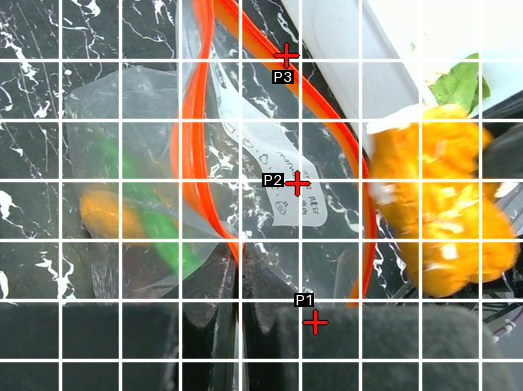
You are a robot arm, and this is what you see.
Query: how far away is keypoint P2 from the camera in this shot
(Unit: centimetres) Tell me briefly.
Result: Looks like 46.2 cm.
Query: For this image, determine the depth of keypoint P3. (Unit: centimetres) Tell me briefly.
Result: It's about 50.5 cm away.
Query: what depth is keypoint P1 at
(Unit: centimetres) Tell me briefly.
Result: 3.3 cm, roughly.
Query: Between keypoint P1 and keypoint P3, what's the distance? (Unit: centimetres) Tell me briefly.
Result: Just about 51.7 cm.
